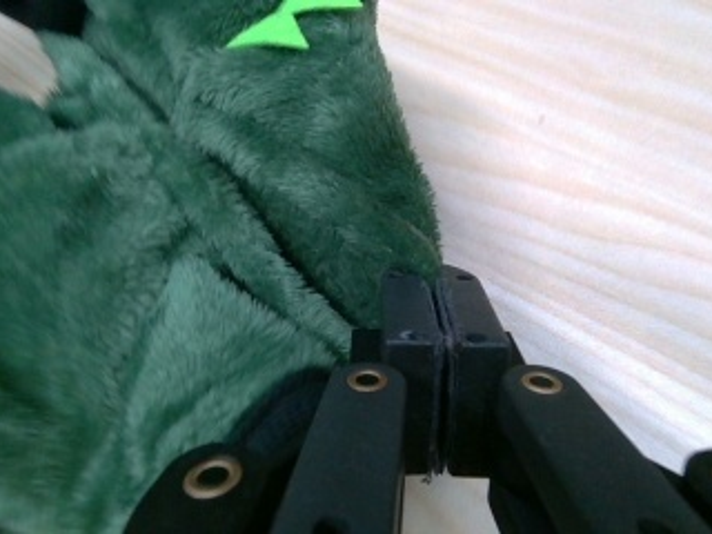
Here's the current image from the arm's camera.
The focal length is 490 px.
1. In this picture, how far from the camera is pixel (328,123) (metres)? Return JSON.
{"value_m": 0.098}
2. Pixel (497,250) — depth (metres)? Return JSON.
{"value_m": 0.152}
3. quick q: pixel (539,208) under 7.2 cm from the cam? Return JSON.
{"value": false}
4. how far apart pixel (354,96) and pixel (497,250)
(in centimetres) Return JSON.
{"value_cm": 7.6}
